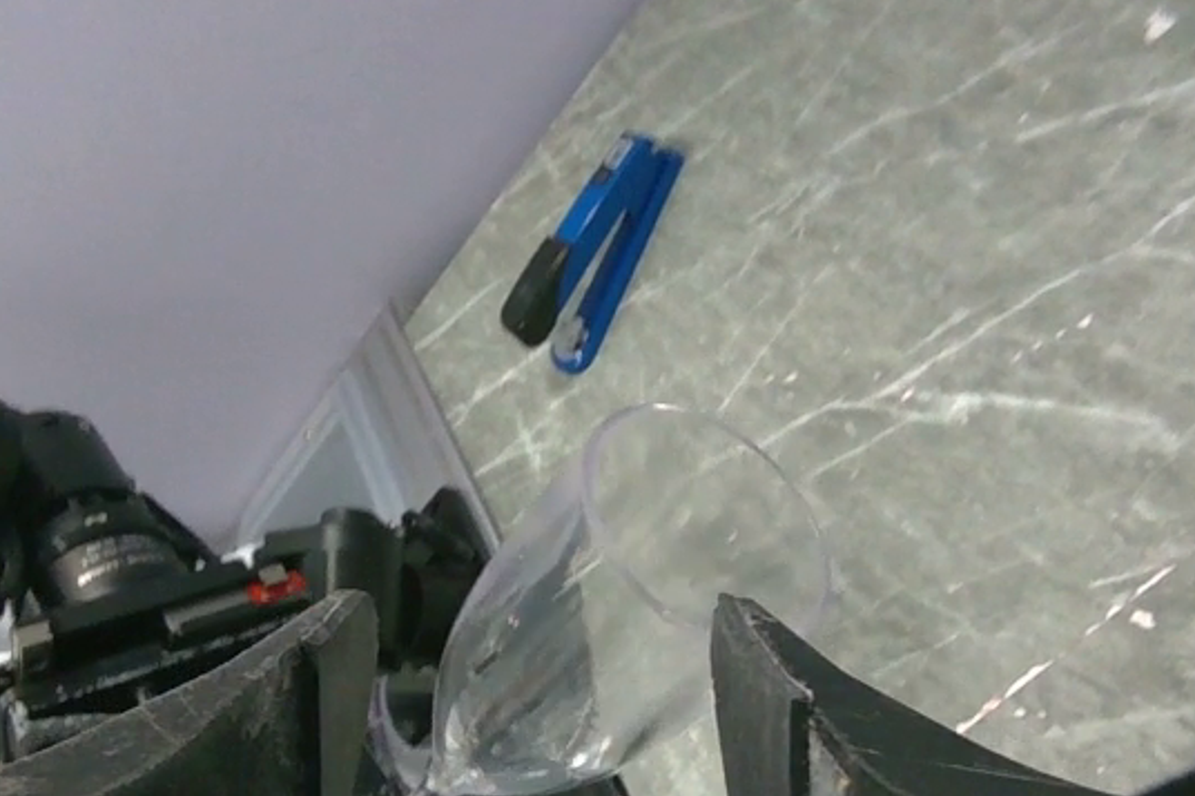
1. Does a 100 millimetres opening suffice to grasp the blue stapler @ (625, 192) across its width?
Yes
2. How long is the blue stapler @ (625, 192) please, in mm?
About 139 millimetres
